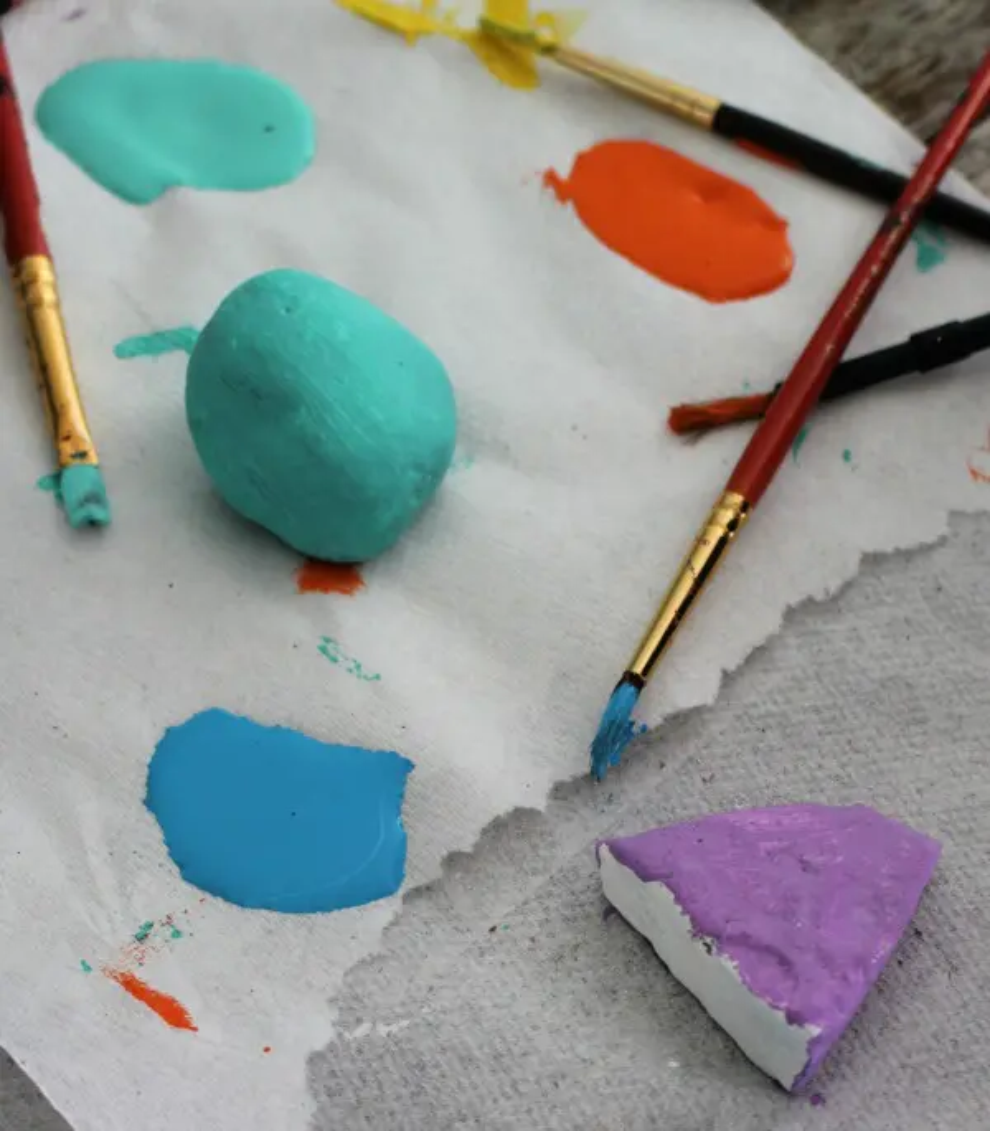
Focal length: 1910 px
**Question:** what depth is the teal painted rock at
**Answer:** approx. 252 mm

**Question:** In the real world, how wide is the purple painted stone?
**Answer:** approx. 38 mm

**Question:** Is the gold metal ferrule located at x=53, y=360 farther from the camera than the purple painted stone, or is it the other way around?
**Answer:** the gold metal ferrule

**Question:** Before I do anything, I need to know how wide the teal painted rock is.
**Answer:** approx. 39 mm

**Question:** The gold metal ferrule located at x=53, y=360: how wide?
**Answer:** approx. 5 mm

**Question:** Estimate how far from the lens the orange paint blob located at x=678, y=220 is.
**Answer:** approx. 299 mm

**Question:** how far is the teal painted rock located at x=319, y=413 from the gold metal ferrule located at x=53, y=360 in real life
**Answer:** approx. 46 mm

